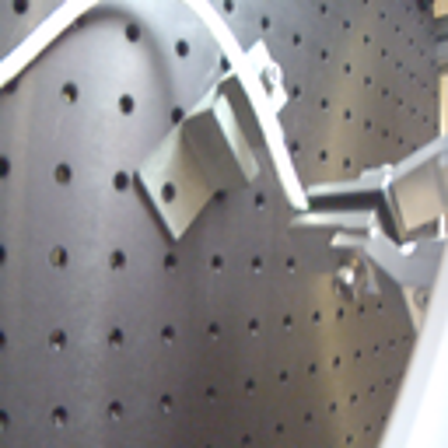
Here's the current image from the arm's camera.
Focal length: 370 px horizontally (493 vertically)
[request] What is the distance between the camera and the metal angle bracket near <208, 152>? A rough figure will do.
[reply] 16 centimetres
